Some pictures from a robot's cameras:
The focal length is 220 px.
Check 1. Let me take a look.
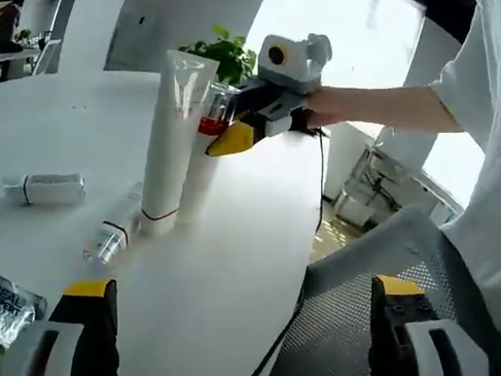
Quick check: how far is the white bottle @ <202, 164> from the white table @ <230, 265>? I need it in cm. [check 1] 11.5 cm.
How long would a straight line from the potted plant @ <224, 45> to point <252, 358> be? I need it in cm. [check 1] 102.2 cm.
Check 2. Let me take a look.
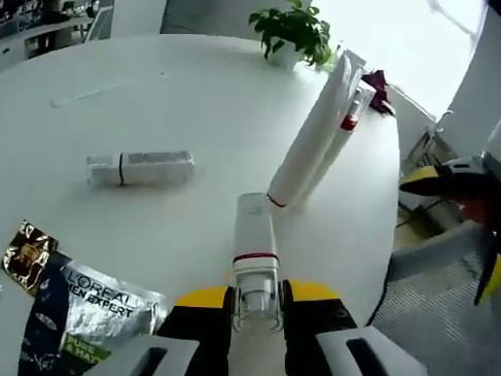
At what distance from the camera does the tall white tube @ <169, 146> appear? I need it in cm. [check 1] 16.7 cm.
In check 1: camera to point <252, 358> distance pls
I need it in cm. 14.9 cm.
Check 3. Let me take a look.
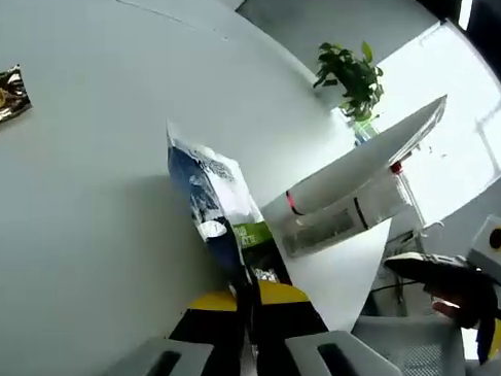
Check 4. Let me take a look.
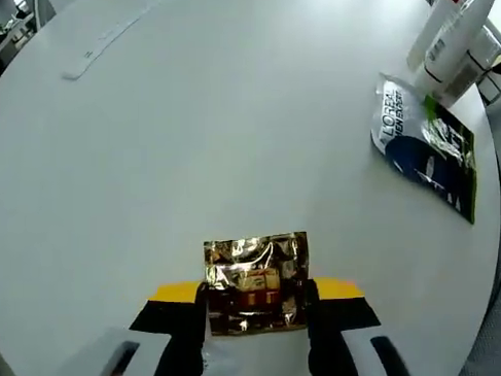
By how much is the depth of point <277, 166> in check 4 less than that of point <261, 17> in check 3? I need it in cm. 233.2 cm.
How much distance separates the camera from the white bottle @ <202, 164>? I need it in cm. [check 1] 21.9 cm.
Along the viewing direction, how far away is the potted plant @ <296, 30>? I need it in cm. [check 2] 71.2 cm.
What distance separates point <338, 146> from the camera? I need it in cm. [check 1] 216.1 cm.
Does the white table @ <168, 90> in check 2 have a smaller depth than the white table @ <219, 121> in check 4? No.
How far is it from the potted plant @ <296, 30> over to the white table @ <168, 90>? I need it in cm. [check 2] 65.9 cm.
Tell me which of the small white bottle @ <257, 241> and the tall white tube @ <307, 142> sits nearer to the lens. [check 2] The small white bottle.
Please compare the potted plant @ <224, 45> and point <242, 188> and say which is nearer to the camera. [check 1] Point <242, 188>.
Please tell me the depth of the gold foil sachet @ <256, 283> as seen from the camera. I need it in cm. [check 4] 12.1 cm.
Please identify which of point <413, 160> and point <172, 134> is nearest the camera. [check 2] Point <172, 134>.
